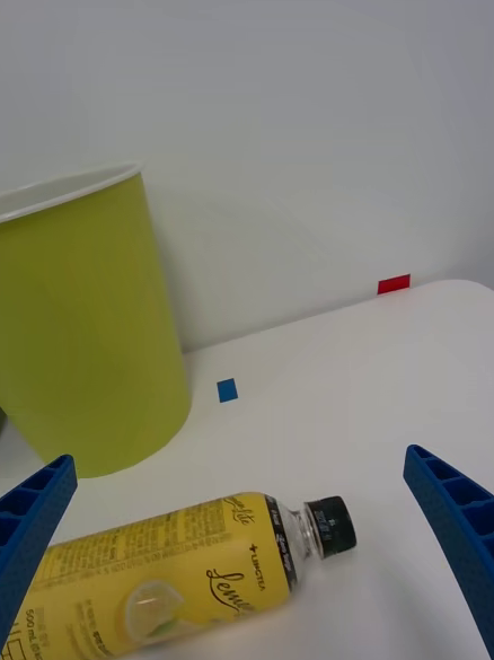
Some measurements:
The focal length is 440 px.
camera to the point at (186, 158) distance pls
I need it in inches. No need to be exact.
~18 in.
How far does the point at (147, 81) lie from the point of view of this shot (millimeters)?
~410 mm.
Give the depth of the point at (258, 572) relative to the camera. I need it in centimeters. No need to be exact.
~23 cm.
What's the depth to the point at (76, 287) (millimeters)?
~300 mm.
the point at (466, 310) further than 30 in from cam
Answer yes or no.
No.
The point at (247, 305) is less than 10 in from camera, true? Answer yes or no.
No.
